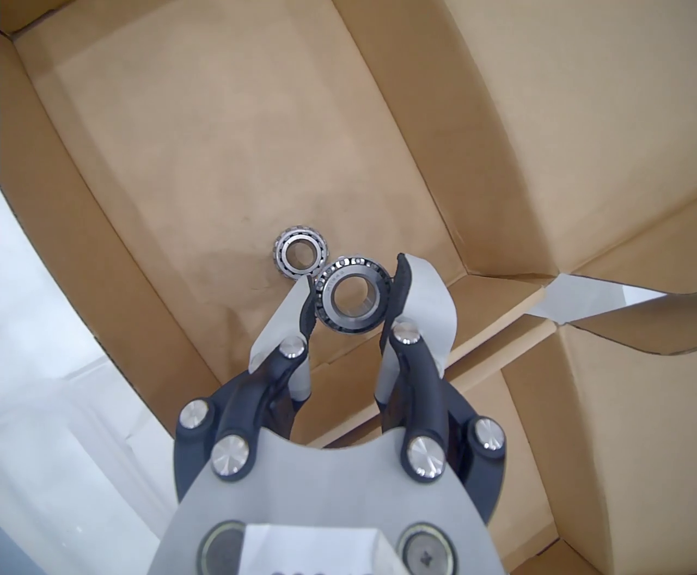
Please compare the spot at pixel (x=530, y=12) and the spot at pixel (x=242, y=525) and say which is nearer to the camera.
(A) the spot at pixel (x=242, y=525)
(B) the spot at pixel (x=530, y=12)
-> A
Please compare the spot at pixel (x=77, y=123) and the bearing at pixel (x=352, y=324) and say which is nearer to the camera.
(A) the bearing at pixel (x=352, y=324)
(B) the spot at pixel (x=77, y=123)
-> A
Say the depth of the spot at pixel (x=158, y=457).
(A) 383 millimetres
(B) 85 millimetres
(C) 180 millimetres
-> C
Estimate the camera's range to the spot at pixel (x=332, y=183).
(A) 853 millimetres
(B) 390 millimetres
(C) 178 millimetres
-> C
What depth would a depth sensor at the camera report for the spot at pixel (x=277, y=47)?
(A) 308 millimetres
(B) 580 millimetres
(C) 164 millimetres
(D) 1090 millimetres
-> C
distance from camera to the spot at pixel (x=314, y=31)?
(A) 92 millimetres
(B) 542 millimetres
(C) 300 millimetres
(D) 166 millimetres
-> D
